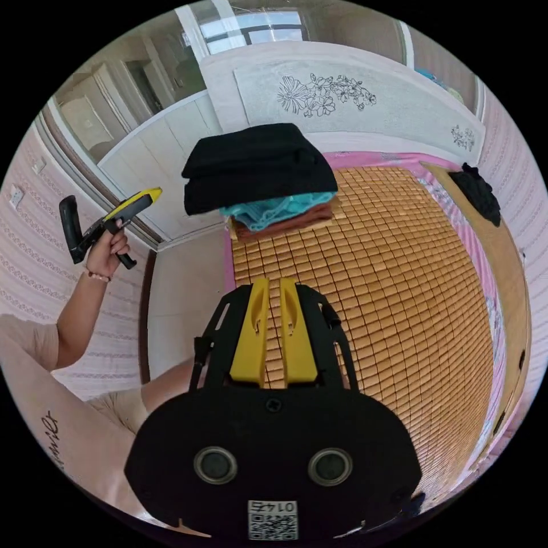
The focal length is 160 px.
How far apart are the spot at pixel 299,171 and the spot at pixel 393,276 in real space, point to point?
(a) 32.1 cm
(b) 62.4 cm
(a) 32.1 cm
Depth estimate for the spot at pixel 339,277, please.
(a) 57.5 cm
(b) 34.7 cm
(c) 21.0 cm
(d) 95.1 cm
(b) 34.7 cm
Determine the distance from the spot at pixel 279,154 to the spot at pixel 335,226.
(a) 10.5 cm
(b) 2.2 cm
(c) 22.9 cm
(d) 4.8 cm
(c) 22.9 cm
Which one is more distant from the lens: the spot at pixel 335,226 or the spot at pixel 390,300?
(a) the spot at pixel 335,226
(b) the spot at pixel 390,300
(a) the spot at pixel 335,226
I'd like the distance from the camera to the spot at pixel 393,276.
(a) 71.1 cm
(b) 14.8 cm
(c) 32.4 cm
(c) 32.4 cm
